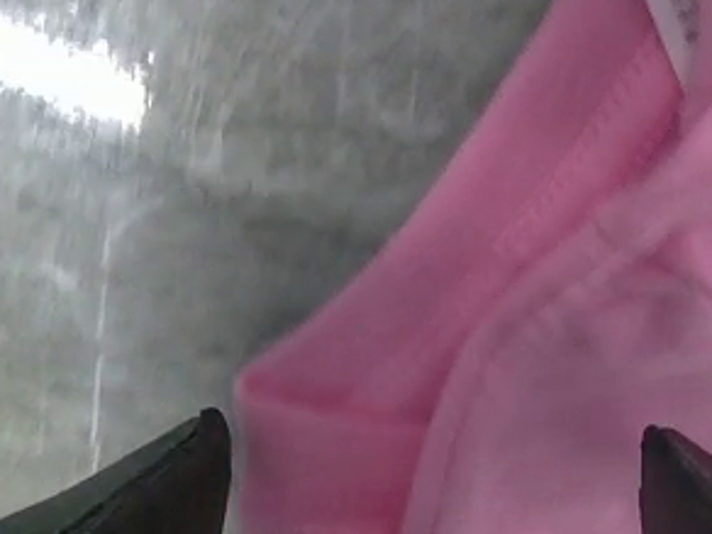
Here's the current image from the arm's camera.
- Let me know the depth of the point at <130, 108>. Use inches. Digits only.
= 5.6
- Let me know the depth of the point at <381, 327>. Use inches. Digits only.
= 6.0
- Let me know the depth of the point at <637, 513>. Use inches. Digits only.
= 6.2
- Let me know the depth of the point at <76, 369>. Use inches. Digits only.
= 6.3
